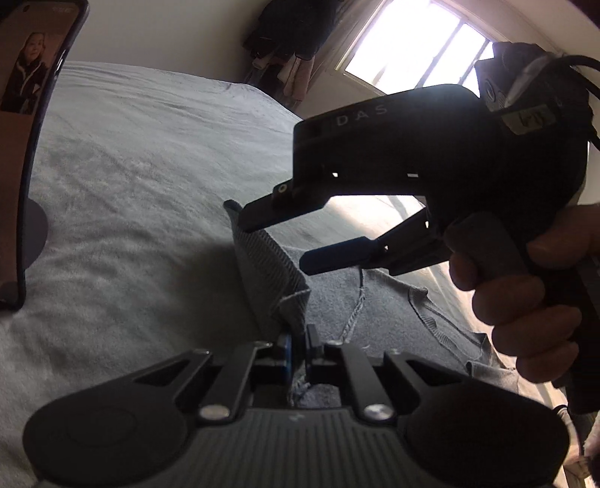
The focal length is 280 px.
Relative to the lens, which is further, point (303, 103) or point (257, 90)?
point (303, 103)

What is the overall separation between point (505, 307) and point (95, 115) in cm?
48.8

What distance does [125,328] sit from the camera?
12.9 centimetres

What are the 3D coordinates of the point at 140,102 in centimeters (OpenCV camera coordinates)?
(-29.7, -30.8, 40.7)

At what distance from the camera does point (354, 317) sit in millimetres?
247

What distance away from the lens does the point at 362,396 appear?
0.225 feet

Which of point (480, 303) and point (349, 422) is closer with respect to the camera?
point (349, 422)

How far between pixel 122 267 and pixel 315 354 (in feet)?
0.44

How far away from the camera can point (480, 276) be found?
0.12 m

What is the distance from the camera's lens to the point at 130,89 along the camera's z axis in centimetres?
44.3

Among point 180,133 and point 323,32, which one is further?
point 323,32

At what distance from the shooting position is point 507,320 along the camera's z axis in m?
0.10

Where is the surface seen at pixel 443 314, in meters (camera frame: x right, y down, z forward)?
(0.217, 0.075, 0.368)

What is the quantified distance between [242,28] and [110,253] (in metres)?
2.32

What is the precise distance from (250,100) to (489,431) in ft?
4.23

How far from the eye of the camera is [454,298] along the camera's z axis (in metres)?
0.47

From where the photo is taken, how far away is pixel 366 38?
6.208 feet

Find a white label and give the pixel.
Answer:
(529, 120)
